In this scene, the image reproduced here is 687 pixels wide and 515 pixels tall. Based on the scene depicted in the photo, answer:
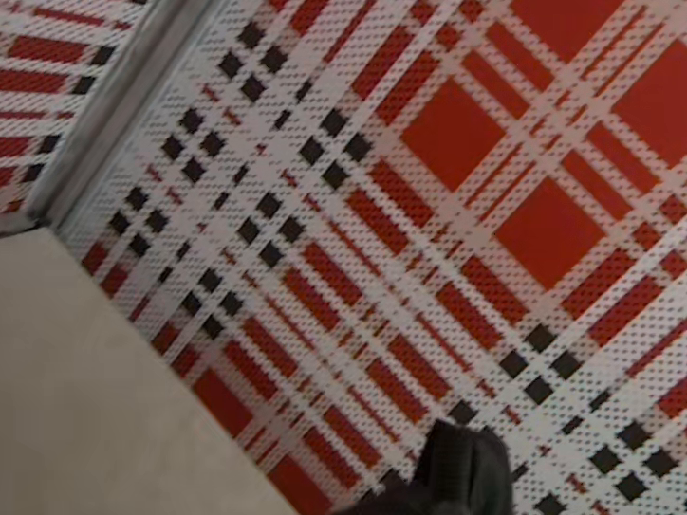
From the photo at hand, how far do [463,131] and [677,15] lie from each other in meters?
0.189

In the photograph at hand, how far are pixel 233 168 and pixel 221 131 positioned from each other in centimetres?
3.5

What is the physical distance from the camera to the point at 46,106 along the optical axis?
0.592 metres

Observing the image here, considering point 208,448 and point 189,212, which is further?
point 189,212

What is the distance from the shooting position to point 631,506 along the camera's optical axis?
0.560m

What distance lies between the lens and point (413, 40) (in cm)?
53.4

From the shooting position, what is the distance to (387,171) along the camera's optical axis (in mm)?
570

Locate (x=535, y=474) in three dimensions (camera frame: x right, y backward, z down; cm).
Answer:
(17.8, -58.6, 18.1)

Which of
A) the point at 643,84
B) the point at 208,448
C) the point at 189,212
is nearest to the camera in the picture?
the point at 643,84

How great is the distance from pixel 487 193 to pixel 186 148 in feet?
0.970

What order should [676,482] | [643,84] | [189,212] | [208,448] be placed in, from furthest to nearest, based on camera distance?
[189,212], [208,448], [676,482], [643,84]

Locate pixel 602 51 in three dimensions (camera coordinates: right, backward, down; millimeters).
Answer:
(209, -479, -154)

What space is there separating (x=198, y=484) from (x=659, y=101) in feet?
1.571

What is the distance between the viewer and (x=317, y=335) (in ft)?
2.084

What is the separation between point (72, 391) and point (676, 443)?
1.640 feet

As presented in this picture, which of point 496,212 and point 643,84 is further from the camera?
point 496,212

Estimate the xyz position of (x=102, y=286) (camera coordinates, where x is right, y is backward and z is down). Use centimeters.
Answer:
(-24.5, -71.5, 2.4)

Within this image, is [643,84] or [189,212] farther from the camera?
[189,212]

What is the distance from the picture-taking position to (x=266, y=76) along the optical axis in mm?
591

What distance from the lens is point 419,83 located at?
1.774 feet

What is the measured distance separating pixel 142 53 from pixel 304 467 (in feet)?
1.327

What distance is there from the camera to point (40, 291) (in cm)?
60.2

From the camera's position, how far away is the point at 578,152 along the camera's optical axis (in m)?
0.505
